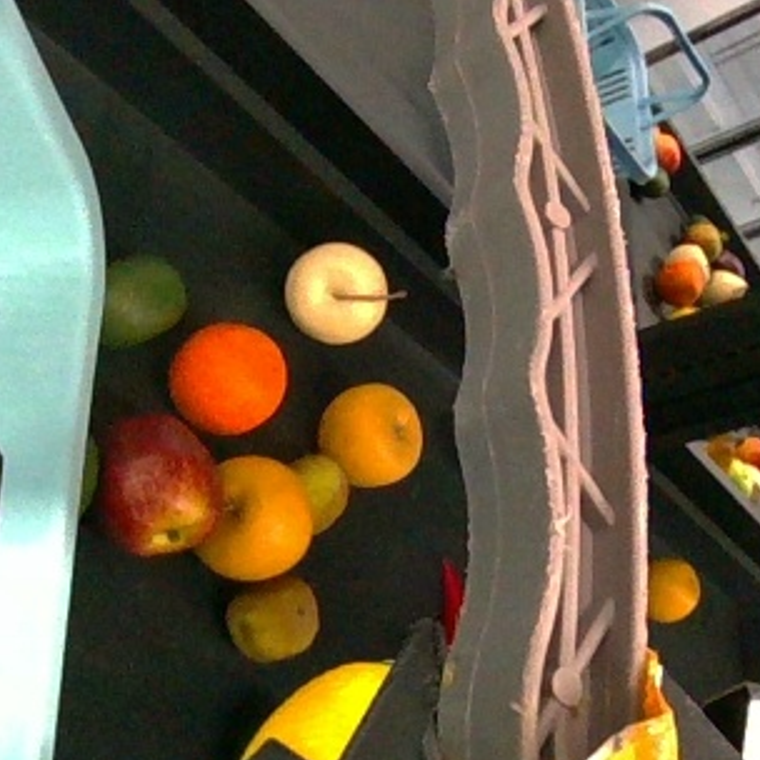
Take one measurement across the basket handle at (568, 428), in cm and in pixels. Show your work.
True size ≈ 1.6 cm
Endpoints: (457, 435), (640, 425)
Size in pixels = √((640 - 457)² + (435 - 425)²) = 183 px
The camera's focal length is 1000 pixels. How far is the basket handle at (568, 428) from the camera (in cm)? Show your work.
Distance = focal length · true size / size in pixels = 1000 · 1.6 / 183 = 8.7 cm
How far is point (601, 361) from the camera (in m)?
0.086
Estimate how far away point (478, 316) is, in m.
0.086
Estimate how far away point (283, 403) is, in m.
0.779
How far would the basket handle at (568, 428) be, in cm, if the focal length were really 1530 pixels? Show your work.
Distance = focal length · true size / size in pixels = 1530 · 1.6 / 183 = 13.4 cm
